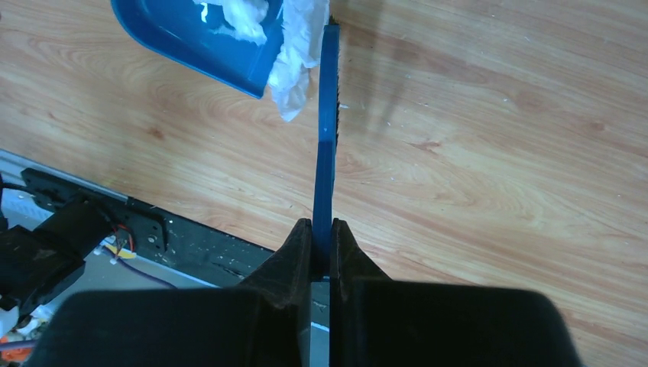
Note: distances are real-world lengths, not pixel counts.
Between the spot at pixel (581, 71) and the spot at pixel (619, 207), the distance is 5 inches.
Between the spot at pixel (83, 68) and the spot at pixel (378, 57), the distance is 11 inches.
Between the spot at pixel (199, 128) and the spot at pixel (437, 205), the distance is 9 inches.
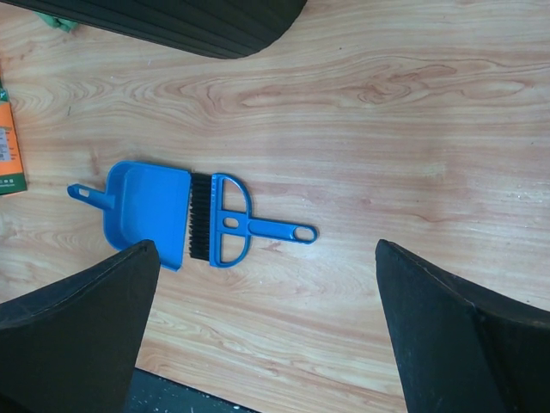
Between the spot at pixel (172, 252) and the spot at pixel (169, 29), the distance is 11 inches.
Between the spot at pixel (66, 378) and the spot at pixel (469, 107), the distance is 13 inches.
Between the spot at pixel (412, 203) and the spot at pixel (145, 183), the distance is 12 inches.
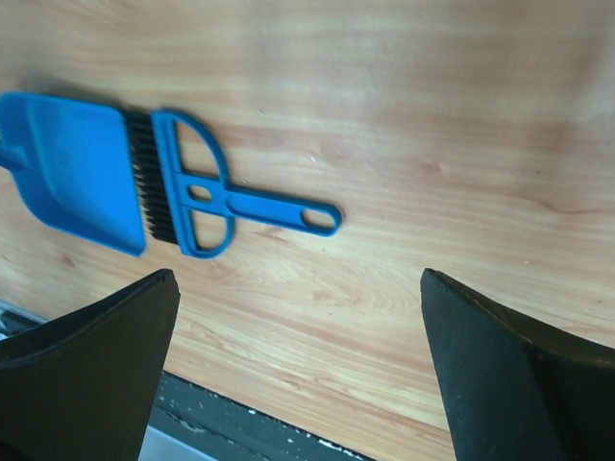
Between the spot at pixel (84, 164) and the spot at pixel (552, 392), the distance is 13 inches.
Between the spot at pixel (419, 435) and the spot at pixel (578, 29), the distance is 11 inches.
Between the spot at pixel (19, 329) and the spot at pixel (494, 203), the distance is 24 inches.
